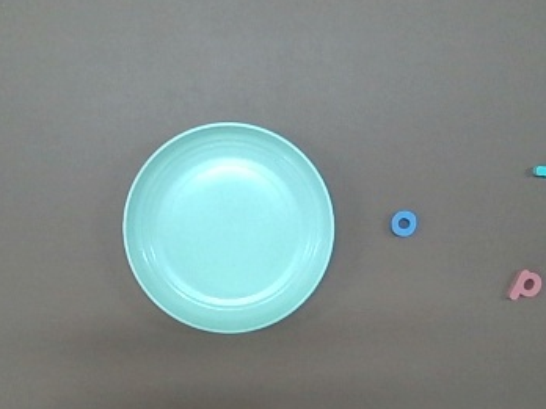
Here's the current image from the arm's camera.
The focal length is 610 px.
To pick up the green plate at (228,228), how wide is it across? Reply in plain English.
The estimated width of the green plate at (228,228) is 19.7 cm.
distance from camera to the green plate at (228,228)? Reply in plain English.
The distance between the lens and the green plate at (228,228) is 58.5 cm.
